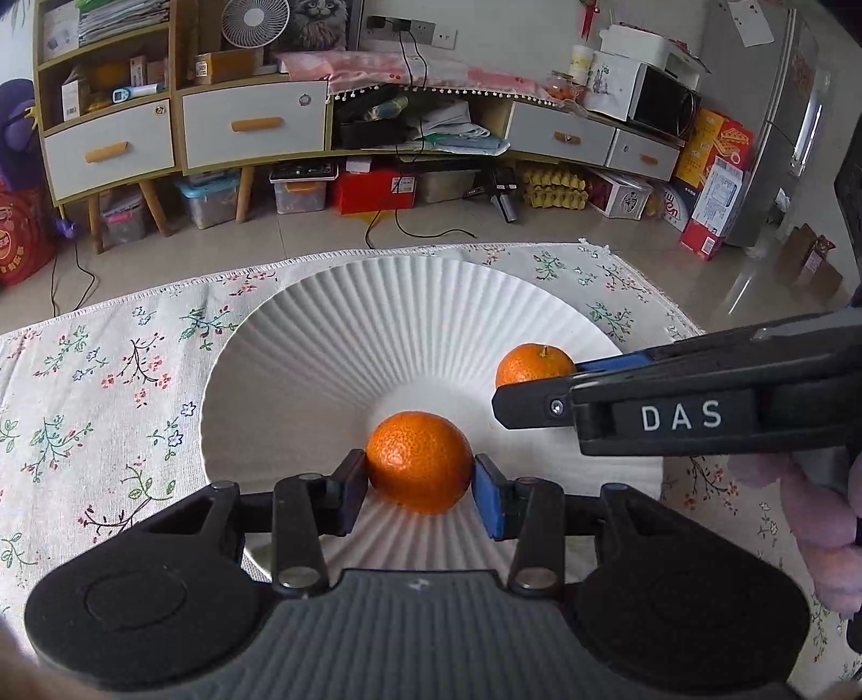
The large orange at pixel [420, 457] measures 1.6 in across.
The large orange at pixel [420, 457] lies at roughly 5.4 in from the camera.
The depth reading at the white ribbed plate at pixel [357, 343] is 8.5 in.
